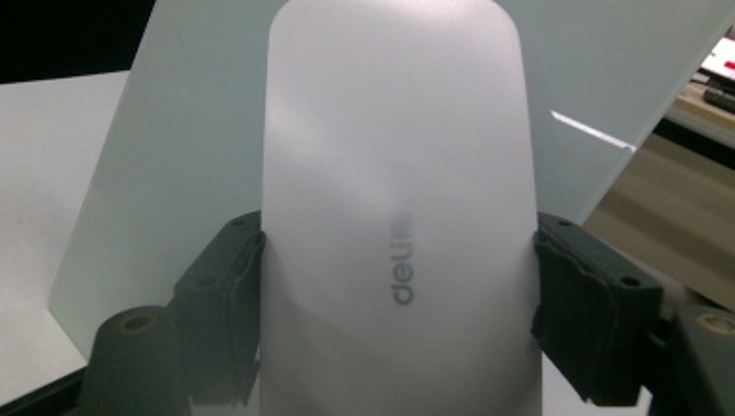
The difference in camera distance, the board @ (193, 128) minus the spot at (602, 56), is 2.6 inches.
The spot at (182, 178) and the board @ (193, 128) sit about 1.0 inches from each other.
The z-distance from the camera to the block @ (398, 157) is 3.6 inches.
From the camera's viewpoint, the closer of the spot at (168, 37) and the spot at (130, 332) is the spot at (130, 332).
From the lens, the spot at (289, 315) is about 3.4 inches away.
Measured from the camera, the spot at (222, 342) is 2.7 inches away.
The spot at (182, 178) has a depth from the camera of 7.8 inches.
Measured from the camera, the spot at (525, 203) is 3.6 inches away.
